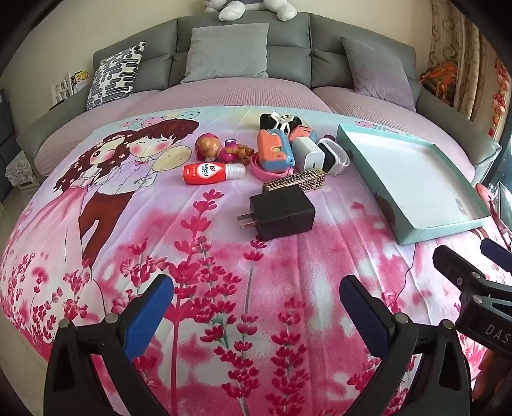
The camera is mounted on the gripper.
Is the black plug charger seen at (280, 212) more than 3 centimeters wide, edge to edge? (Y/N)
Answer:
Y
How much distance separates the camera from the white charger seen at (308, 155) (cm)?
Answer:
21.5 centimeters
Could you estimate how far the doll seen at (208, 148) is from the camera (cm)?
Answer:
23.7 centimeters
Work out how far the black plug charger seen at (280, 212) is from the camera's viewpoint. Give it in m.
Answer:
0.167 meters
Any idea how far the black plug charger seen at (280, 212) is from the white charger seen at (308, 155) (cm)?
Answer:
9.4 centimeters
